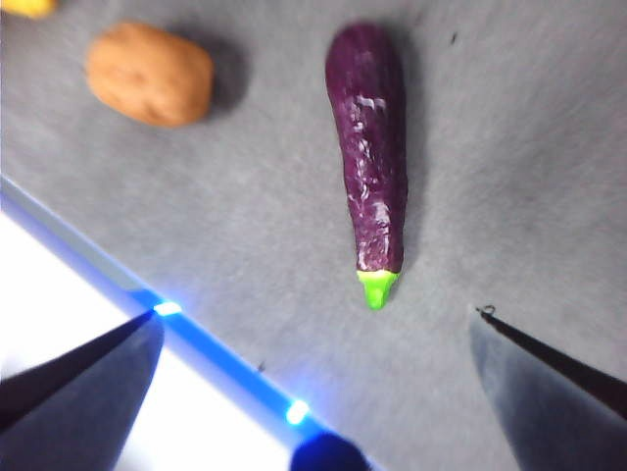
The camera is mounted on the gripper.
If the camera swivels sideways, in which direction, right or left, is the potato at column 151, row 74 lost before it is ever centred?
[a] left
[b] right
b
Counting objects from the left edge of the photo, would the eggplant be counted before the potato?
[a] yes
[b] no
b
